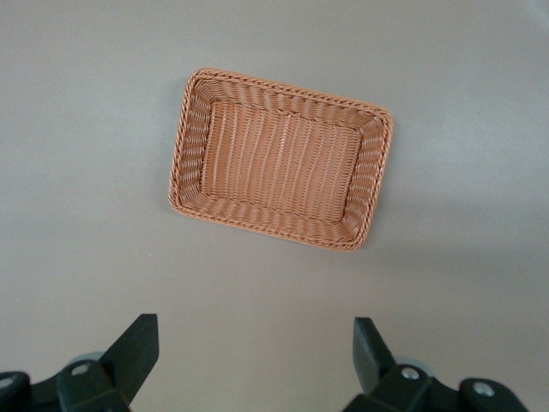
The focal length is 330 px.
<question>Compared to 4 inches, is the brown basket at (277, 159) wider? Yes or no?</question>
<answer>Yes.</answer>
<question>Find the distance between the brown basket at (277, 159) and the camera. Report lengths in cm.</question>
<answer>60.6 centimetres.</answer>
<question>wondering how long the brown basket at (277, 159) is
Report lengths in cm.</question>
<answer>34.4 centimetres.</answer>
